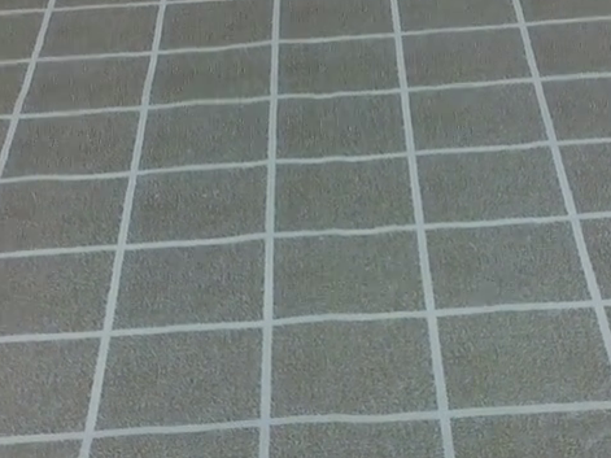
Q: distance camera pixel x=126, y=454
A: 292 mm
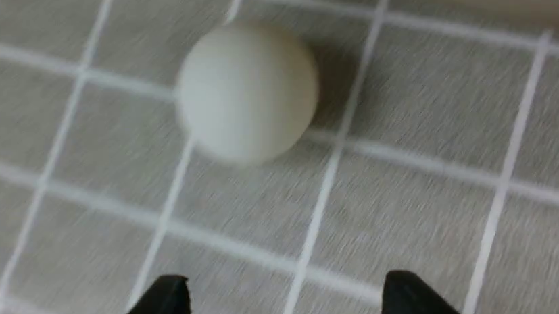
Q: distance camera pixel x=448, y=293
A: 175 mm
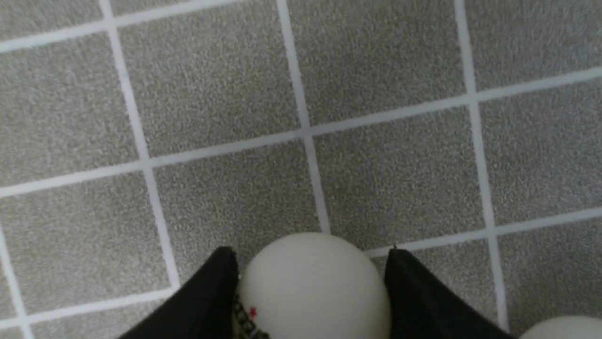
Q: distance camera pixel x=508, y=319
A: 128 mm
